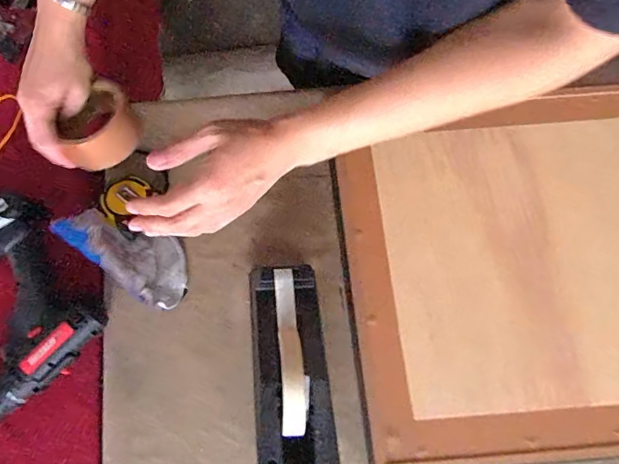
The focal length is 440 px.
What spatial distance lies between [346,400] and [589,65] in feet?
1.358

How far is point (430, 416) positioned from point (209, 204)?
340mm

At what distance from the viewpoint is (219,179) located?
0.368 meters

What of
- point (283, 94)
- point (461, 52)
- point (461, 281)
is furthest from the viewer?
point (283, 94)

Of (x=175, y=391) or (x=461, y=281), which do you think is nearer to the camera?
(x=175, y=391)

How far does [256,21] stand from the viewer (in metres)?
1.322

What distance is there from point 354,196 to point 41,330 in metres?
0.393

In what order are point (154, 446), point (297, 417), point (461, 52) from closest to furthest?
point (461, 52) → point (297, 417) → point (154, 446)

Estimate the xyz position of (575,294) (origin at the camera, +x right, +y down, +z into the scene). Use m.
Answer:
(0.311, 0.070, 0.574)

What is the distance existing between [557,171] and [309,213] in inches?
12.49

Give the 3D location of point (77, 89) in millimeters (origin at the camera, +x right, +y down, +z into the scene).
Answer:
(-246, -150, 426)

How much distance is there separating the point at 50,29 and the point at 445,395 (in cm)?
56.8

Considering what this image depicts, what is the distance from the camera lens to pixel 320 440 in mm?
439

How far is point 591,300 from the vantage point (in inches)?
22.64

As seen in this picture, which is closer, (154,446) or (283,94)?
(154,446)

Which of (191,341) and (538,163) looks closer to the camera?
(191,341)

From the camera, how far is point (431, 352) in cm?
52.9

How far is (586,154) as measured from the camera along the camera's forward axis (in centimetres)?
59.4

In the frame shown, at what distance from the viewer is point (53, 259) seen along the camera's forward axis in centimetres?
49.2

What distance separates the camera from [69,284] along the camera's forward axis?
19.67 inches

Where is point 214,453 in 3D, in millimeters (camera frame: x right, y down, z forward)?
(-108, 240, 498)

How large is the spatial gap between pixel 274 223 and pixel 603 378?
412 millimetres

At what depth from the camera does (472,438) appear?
20.63 inches
